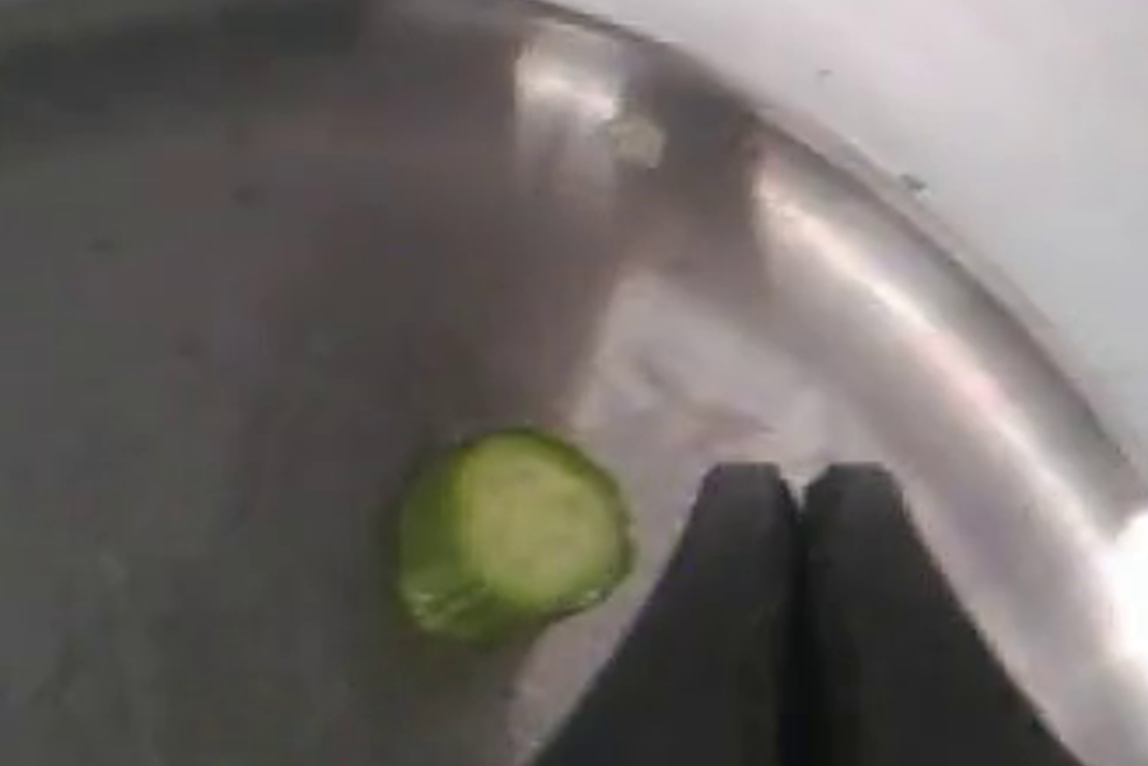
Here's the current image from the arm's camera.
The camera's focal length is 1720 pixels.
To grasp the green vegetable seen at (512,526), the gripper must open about 28 mm.
